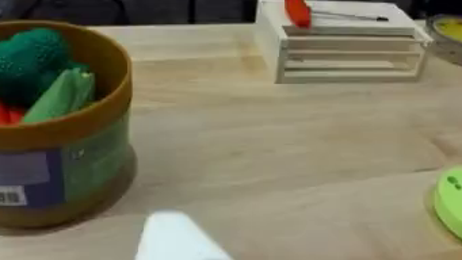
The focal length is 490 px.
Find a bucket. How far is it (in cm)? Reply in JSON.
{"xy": [30, 174], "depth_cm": 30.2}
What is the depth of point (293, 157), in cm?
44.9
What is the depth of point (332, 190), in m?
0.42
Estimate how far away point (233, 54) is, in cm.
58.4
